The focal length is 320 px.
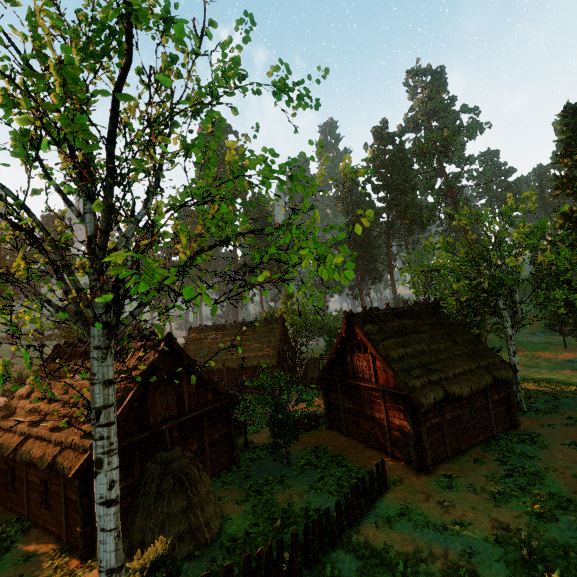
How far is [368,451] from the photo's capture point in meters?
18.5

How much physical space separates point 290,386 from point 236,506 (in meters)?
22.7

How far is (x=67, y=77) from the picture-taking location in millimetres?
3650

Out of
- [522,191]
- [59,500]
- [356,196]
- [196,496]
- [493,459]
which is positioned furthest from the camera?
[522,191]

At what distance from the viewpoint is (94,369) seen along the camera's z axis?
8023 mm

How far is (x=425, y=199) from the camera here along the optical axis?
7269cm

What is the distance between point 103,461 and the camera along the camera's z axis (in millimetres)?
7863

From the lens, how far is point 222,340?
3863cm

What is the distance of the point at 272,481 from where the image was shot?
53.6 feet

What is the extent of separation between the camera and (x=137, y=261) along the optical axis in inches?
198

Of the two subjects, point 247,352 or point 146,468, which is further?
point 247,352

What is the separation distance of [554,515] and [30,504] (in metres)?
22.3

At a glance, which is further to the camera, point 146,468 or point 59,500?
point 59,500

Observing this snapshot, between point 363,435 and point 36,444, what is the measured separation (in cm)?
1693

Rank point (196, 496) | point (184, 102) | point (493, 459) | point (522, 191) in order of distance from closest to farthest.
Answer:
1. point (184, 102)
2. point (196, 496)
3. point (493, 459)
4. point (522, 191)

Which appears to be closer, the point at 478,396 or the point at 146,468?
the point at 146,468

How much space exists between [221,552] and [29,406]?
1379 centimetres

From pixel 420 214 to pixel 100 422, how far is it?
224 ft

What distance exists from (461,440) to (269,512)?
10.6 meters

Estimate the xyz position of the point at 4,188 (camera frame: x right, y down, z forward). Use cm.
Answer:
(-565, -200, 632)

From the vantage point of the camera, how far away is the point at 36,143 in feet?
19.1

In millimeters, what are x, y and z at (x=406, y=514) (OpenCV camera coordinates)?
(4641, 8868, 12777)

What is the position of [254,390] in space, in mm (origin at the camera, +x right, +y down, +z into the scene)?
(-3615, 10829, 34328)
